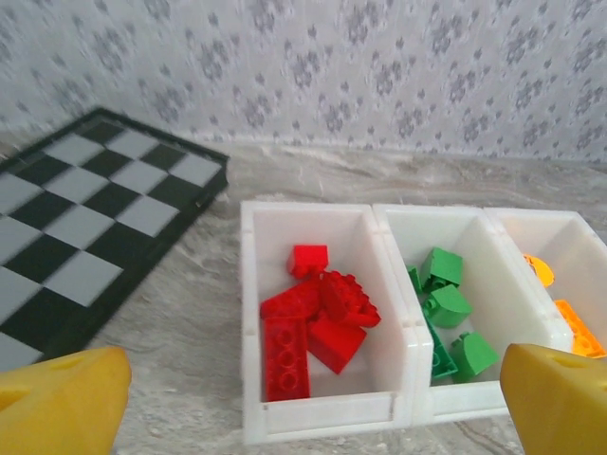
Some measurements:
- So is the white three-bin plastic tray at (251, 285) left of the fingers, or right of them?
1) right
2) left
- 2
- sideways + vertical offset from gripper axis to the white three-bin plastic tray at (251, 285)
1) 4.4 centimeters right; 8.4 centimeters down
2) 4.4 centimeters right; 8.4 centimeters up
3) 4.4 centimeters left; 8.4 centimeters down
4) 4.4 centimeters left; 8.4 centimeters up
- 3
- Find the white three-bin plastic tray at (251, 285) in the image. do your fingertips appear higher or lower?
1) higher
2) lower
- 2
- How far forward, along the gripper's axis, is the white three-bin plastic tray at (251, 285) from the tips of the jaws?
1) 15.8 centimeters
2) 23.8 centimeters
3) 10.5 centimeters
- 1
